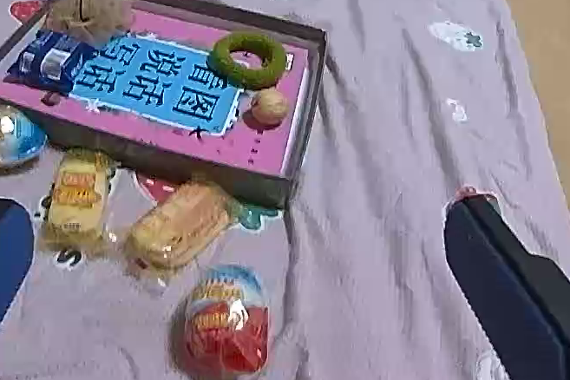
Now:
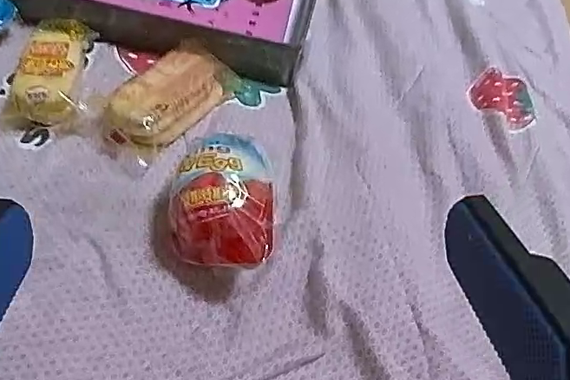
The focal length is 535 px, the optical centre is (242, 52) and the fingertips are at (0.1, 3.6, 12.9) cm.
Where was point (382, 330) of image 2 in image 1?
out of view
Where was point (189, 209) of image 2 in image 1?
[201, 329]
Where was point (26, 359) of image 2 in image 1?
out of view
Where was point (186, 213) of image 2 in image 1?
[198, 332]
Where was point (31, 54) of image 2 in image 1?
[63, 184]
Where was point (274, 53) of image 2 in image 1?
[273, 184]
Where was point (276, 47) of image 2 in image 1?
[274, 180]
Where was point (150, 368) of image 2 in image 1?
out of view
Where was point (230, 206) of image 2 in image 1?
[234, 329]
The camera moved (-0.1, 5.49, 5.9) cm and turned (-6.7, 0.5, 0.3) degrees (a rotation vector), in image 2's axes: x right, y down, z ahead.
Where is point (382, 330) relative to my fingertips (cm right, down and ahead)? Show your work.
Same point in image 1: out of view, so can't triangulate
Depth ≈ 23.2 cm
Right of the camera ≈ 6.9 cm
Down from the camera ≈ 13.8 cm
From the fingertips = (right, down, depth) − fingertips = (6.9, 13.8, 23.2) − (0.1, 3.6, 12.9) = (6.8, 10.2, 10.3) cm
Between the fingers? no
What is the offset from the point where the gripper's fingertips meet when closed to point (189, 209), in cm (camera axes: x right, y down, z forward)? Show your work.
Same point in image 1: (201, 329)
Lens distortion: too large to triangulate
Depth ≈ 23.5 cm
Right of the camera ≈ -2.4 cm
Down from the camera ≈ 7.1 cm
From the fingertips = (right, down, depth) − fingertips = (-2.4, 7.1, 23.5) − (0.1, 3.6, 12.9) = (-2.5, 3.5, 10.6) cm
Between the fingers? no
